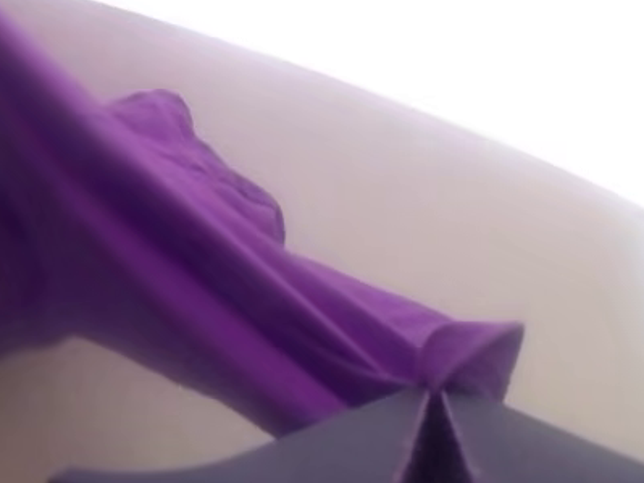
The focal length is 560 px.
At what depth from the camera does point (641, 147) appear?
0.629m

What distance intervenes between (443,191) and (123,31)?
41.6cm

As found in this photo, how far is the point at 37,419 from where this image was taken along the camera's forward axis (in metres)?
0.342

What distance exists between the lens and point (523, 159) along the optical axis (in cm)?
56.1

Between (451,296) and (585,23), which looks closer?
(451,296)

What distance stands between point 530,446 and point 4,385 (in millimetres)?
400

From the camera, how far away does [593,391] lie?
40.9cm

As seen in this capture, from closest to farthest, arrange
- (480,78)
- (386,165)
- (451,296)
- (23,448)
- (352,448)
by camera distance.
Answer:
(352,448), (23,448), (451,296), (386,165), (480,78)

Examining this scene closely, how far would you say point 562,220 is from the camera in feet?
1.699

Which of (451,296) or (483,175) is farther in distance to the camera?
(483,175)

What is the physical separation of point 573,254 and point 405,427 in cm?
47.9

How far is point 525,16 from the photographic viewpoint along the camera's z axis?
0.572m

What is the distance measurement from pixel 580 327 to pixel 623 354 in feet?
0.163

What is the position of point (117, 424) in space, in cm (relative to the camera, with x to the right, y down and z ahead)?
(-14.6, 12.2, 35.1)

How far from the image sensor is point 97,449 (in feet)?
1.108

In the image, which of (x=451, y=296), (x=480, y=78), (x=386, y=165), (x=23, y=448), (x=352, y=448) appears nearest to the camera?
(x=352, y=448)

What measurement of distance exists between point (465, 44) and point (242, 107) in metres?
0.286

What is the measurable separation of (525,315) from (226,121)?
1.089ft

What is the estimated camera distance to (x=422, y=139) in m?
0.554

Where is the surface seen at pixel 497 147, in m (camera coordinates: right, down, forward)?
(0.185, -0.101, 0.565)

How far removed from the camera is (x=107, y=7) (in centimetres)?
62.2

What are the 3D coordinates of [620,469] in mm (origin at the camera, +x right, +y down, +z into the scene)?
(30, 24, 47)

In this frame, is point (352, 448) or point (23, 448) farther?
point (23, 448)
